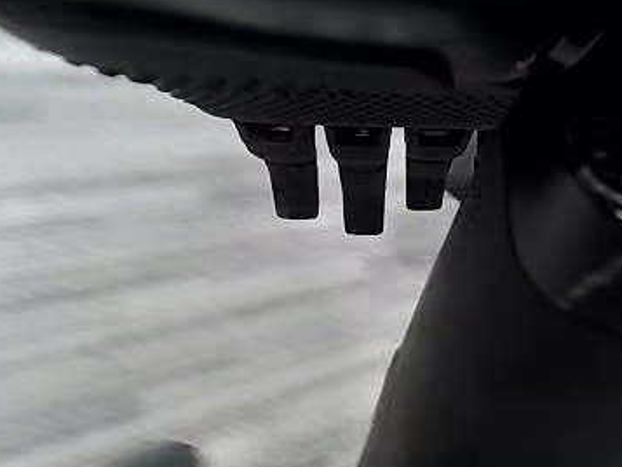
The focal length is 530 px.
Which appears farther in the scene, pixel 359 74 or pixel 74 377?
pixel 74 377

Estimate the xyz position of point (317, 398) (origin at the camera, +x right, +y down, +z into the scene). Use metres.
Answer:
(0.011, 0.200, 0.658)

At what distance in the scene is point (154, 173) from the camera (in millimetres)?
701

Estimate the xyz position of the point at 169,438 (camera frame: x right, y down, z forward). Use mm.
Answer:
(-143, 215, 605)

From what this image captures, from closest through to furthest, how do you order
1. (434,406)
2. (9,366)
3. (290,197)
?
(434,406) → (290,197) → (9,366)

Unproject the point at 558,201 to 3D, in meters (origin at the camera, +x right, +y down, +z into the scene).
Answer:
(0.029, -0.004, 0.057)

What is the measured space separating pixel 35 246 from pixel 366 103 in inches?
25.28

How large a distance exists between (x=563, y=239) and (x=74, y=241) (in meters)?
0.66

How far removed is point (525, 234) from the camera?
62 mm

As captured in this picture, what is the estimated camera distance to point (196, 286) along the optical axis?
0.67 metres

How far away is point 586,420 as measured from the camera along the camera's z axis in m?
0.07

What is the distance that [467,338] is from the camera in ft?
0.24

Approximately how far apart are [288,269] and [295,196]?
0.54 meters

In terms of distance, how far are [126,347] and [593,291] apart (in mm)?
627

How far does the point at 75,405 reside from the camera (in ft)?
1.97

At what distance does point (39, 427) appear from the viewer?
0.59 meters

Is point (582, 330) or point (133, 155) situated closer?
point (582, 330)

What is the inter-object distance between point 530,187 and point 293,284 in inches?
24.93

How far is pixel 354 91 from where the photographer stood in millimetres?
71

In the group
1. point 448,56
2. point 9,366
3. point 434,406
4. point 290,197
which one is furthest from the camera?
point 9,366

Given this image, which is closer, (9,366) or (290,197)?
(290,197)

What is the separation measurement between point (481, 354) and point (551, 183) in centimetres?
2.7

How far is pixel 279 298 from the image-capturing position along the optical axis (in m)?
0.68
